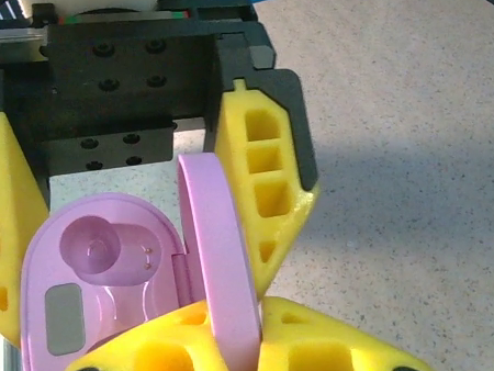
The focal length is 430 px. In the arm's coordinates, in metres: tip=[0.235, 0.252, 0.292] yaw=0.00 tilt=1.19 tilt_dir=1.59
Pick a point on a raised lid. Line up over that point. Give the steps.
Raised lid: at (215, 246)
Spot straight below the gripper: (245, 320)
Offset right in the image ≈ -0.004 m
Offset up in the image ≈ 0.003 m
Image right, in the arm's axes = (cos(yaw), sin(yaw)) = (cos(0.00), sin(0.00)) = (1.000, 0.000)
Image up, in the arm's axes = (-sin(yaw), cos(yaw)) = (0.000, 1.000)
Move = offset right * image right + offset up * image up = -0.004 * (1.000, 0.000) + 0.003 * (0.000, 1.000) = (-0.004, 0.003) m
Goal = tip + move = (0.235, 0.252) + (-0.004, 0.003) = (0.231, 0.255) m
Length of the move = sqrt((-0.004)^2 + 0.003^2) = 0.005 m
Lined up before moving (within 0.02 m)? 0.005 < 0.02, so yes
